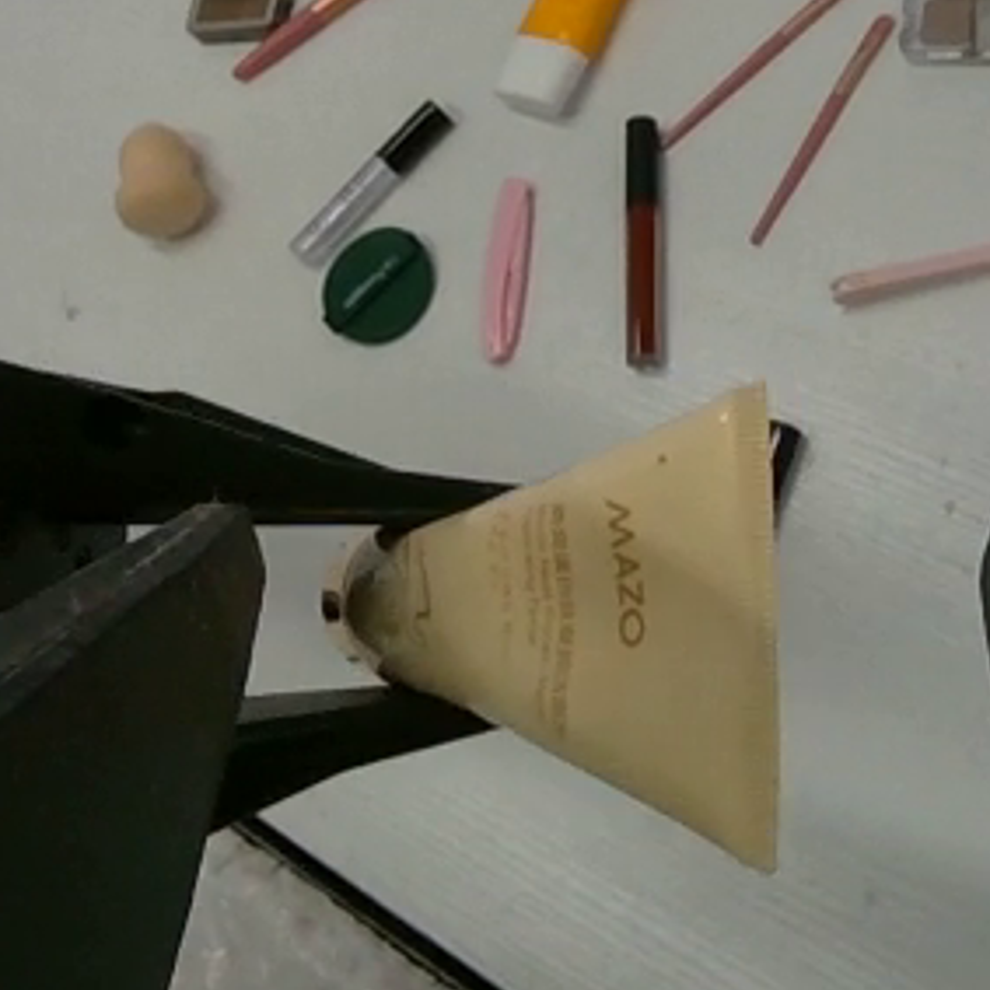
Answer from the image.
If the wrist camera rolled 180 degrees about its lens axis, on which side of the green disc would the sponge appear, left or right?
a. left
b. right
b.

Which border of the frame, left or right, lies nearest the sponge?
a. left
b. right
a.

